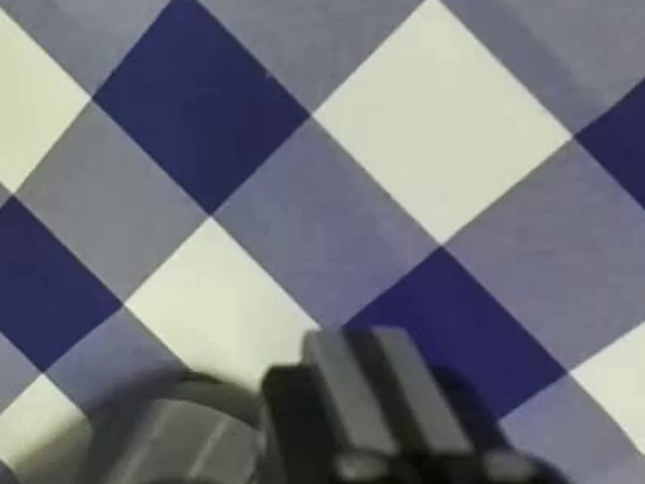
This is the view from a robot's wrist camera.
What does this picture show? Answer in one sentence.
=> A checked cloth in blue and white fills the view, with blurry black and grey gripper parts at the bottom edge.
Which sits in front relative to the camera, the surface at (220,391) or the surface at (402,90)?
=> Looking at the surface at (220,391) and the surface at (402,90), the camera sits closer to the surface at (402,90).
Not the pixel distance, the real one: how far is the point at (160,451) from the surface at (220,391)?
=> The vector from the point at (160,451) to the surface at (220,391) has a length of 3.1 cm.
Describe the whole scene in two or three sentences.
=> The camera looks at a cloth with a diagonal check pattern of dark blue, greyish blue and white. Dark, out-of-focus parts of a gripper stick up from the bottom of the view. Nothing else appears to be lying on the visible part of the cloth.
